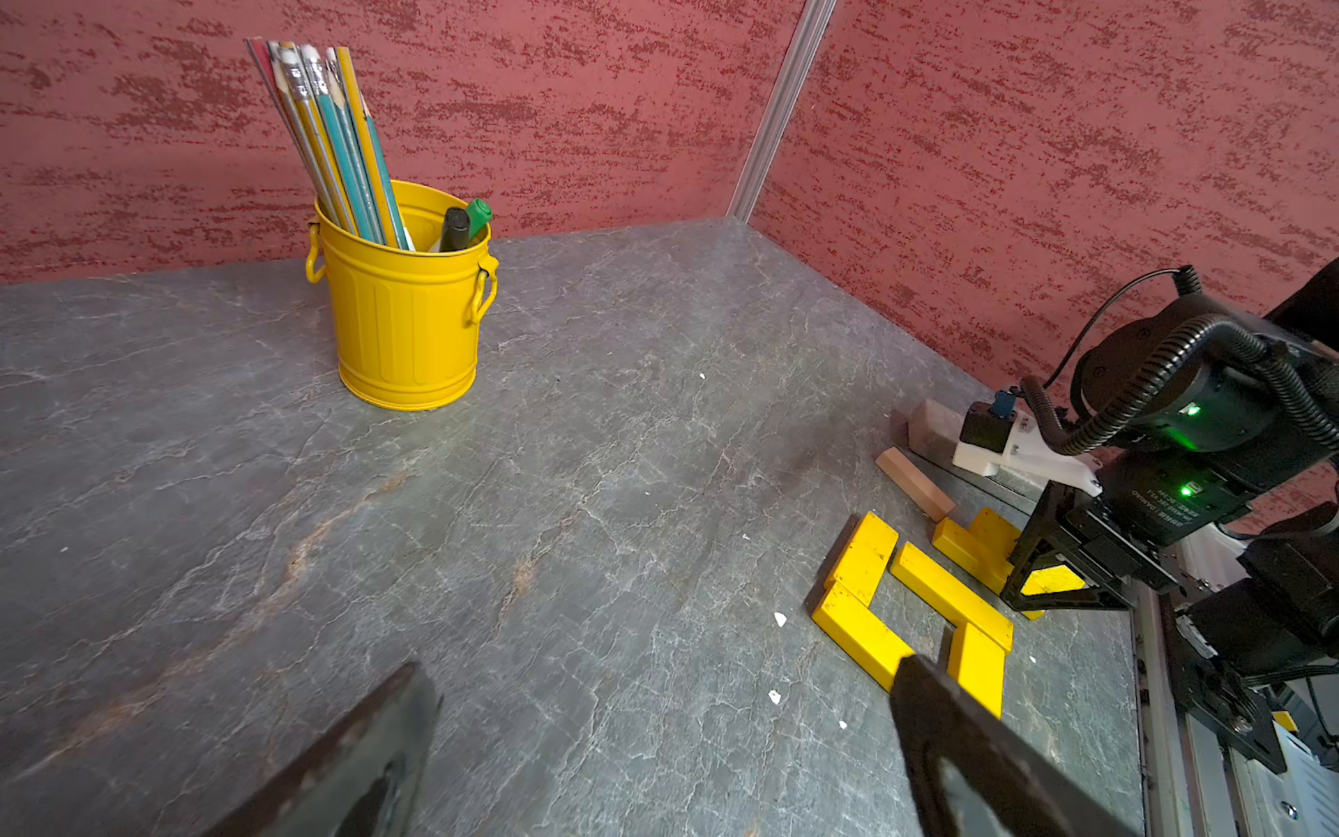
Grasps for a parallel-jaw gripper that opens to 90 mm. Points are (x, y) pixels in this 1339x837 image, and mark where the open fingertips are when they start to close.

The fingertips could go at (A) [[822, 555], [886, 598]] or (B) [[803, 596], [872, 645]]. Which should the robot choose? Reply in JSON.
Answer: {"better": "A", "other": "finger_hits_object"}

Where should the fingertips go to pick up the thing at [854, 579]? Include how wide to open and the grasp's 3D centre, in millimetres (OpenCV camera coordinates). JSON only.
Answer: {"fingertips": [[822, 552], [884, 599]], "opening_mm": 54, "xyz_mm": [144, 116, 361]}

